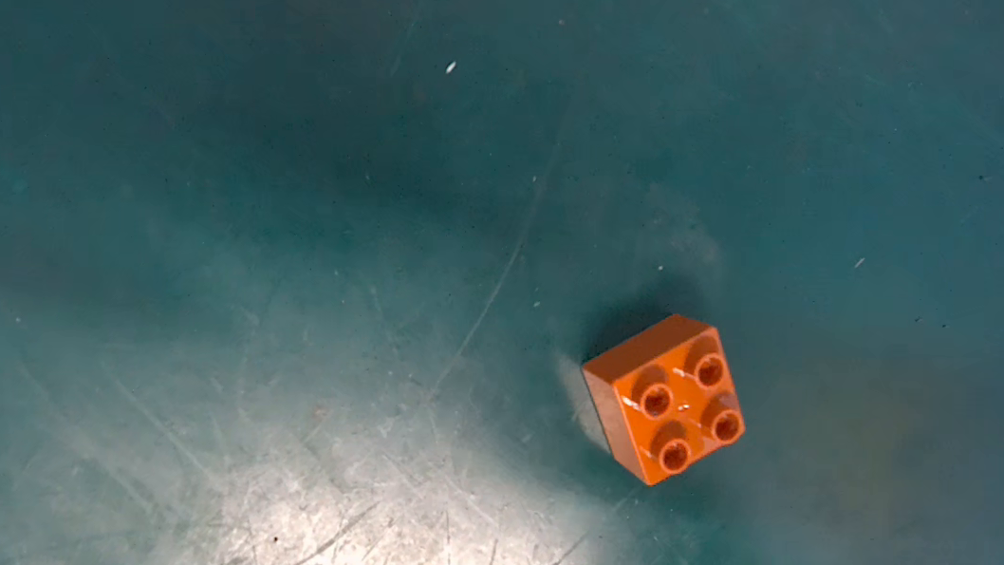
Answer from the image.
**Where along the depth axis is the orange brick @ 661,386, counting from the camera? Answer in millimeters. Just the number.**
162

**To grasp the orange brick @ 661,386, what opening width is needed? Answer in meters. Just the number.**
0.035

